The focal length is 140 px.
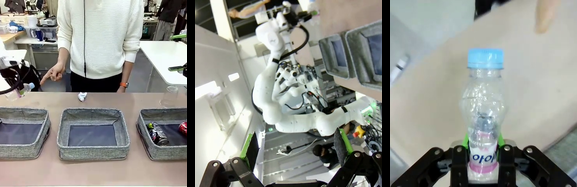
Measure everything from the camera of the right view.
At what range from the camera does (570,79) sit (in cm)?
23.1

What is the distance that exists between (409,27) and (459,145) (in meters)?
1.15

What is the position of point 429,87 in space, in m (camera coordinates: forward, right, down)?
(0.205, -0.082, -0.010)

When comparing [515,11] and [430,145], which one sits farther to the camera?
[430,145]

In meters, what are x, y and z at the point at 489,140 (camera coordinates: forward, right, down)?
(0.110, 0.005, 0.038)

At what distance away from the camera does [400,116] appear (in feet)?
0.69

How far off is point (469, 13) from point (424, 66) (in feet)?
3.12

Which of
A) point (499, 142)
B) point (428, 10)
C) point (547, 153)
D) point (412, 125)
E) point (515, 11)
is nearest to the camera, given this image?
point (499, 142)

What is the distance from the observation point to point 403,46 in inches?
37.56

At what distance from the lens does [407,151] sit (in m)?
0.23

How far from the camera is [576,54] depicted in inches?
8.67

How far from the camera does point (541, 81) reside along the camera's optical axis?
0.22 meters

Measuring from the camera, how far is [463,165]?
3.54 inches

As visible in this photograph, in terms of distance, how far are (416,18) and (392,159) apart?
1376 mm

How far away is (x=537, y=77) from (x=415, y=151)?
0.840 ft

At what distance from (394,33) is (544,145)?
1.23 m

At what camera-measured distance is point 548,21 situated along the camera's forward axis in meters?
0.20

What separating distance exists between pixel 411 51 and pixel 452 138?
3.224 feet

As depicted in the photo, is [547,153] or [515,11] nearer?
[515,11]

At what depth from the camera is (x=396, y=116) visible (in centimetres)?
21.0

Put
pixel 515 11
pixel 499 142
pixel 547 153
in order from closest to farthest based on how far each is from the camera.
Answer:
pixel 499 142
pixel 515 11
pixel 547 153

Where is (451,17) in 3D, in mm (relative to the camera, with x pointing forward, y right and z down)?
(950, -241, -579)

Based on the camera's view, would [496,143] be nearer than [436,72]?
Yes
